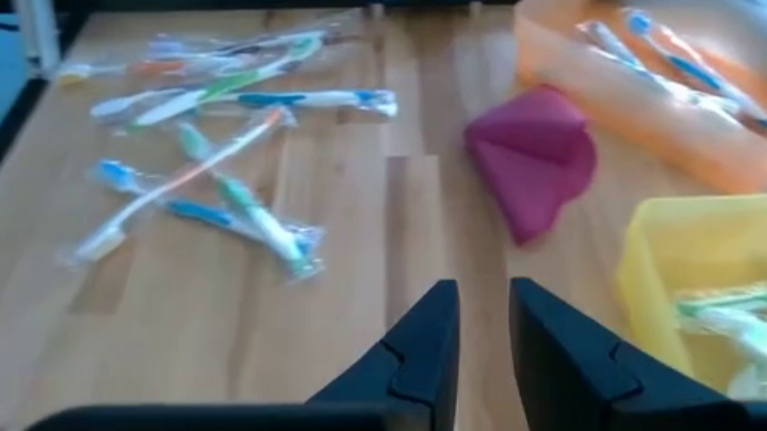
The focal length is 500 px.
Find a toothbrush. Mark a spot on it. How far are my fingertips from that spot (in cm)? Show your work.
Where the fingertips would meet: at (491, 293), depth ≈ 10.9 cm
Toothbrush: at (106, 239), depth ≈ 35.3 cm
Forward = object depth - fingertip depth = 35.3 - 10.9 = 24.4 cm
Right of the fingertips ≈ -25.4 cm
Down from the fingertips ≈ 0.3 cm
Straight-line distance = sqrt(forward^2 + right^2 + down^2) = sqrt(24.4^2 + (-25.4)^2 + 0.3^2) = 35.2 cm
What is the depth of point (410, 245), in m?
0.367
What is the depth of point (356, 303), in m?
0.339
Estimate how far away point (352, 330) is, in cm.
32.7
